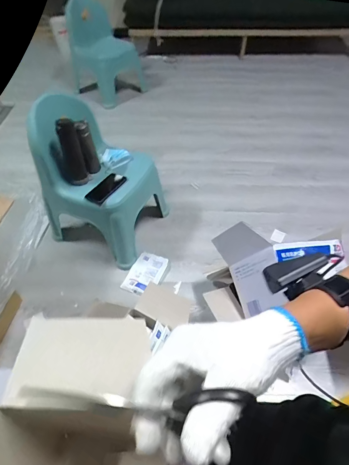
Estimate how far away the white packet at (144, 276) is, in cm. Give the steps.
Edges: (156, 255), (134, 293)
Physical span ~ 18.2 cm
Span in the image = sqrt((156 - 134)**2 + (293 - 255)**2) = 44 px
Focal length ~ 310 px
Distance from the camera = focal length * physical span / span in the image = 310 * 18.2 / 44 = 128.2 cm
